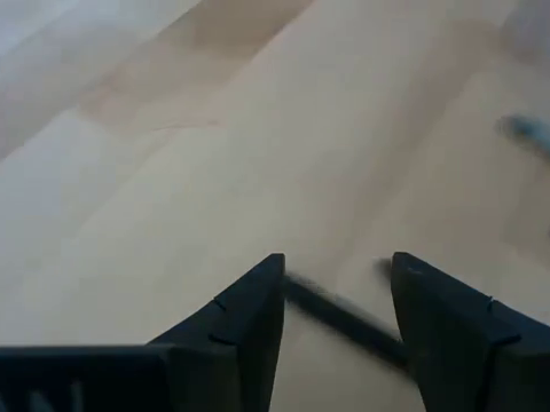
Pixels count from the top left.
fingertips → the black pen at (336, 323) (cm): 3
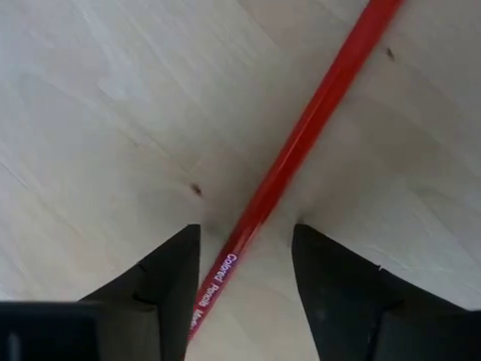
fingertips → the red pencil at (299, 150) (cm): 3
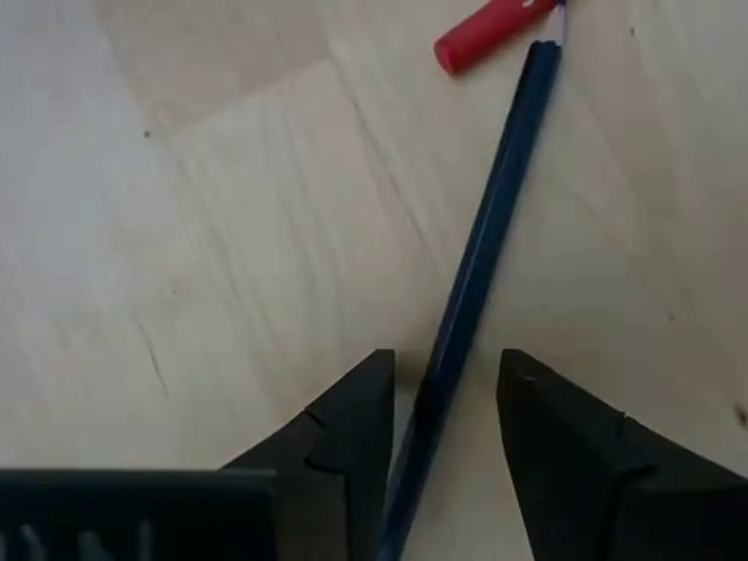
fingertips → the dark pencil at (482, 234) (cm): 3
